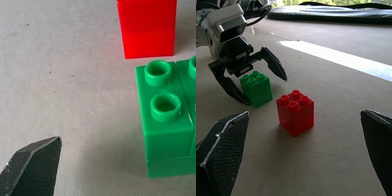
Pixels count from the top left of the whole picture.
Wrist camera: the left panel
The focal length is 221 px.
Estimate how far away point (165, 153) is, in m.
0.081
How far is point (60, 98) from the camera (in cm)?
13.1
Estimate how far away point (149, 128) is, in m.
0.075
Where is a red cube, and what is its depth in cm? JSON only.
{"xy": [147, 27], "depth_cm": 12.1}
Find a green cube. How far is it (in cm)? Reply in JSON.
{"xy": [187, 115], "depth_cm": 7.1}
